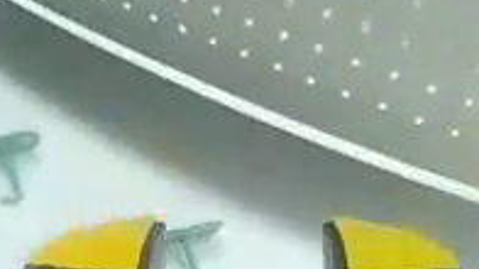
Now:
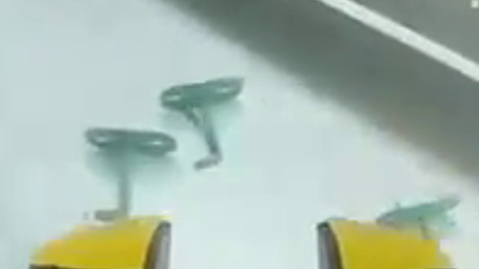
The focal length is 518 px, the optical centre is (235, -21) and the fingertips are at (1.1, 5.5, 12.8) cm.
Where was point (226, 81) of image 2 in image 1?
[26, 134]
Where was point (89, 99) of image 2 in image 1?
out of view
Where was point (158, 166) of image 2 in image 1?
out of view
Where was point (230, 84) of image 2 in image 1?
[30, 136]
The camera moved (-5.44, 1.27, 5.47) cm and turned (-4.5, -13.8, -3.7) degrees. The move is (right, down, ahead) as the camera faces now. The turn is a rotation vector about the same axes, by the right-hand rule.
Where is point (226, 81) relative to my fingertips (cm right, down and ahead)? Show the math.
In image 1: (26, 134)
Lens distortion: too large to triangulate
Depth by eye ≈ 27.1 cm
Right of the camera = (x − centre x) × depth / focal length = (226 − 235) × 27.1 / 518 = -0.5 cm
Down from the camera = (y − centre y) × depth / focal length = (81 − (-21)) × 27.1 / 518 = 5.3 cm
From the fingertips = (right, down, depth) − fingertips = (-0.5, 5.3, 27.1) − (1.1, 5.5, 12.8) = (-1.6, -0.2, 14.3) cm
If I closed now, would that point be between the fingertips? no
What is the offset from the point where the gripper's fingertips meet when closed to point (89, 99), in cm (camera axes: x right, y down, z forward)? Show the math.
In image 1: out of view, so can't triangulate
Depth by eye ≈ 27.6 cm
Right of the camera ≈ -8.2 cm
Down from the camera ≈ 6.7 cm
From the fingertips = (right, down, depth) − fingertips = (-8.2, 6.7, 27.6) − (1.1, 5.5, 12.8) = (-9.3, 1.2, 14.8) cm
If I closed now, would that point be between the fingertips? no
